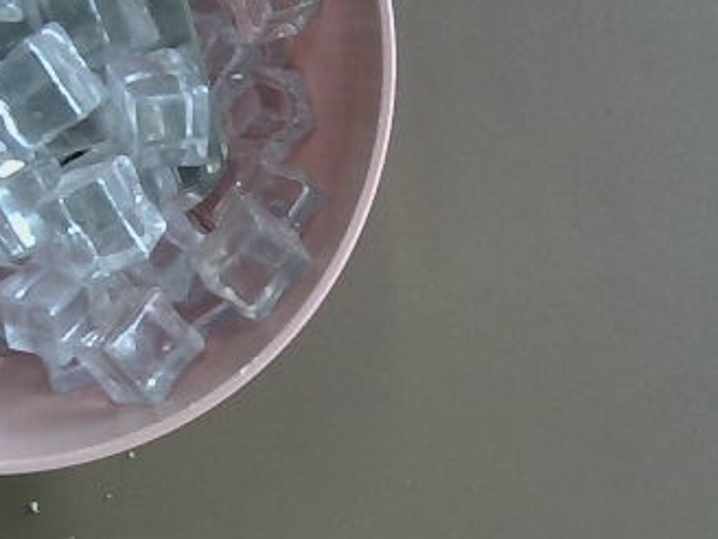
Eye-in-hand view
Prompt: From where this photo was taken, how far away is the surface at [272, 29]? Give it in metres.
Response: 0.294 metres or so.

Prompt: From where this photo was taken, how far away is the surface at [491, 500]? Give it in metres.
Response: 0.356 metres or so.

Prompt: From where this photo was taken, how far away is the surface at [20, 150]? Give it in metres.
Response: 0.250 metres or so.

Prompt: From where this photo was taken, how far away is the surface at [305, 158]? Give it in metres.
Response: 0.298 metres or so.

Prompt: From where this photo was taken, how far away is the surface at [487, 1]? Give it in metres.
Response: 0.349 metres or so.

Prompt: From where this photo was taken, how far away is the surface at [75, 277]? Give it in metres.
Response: 0.258 metres or so.

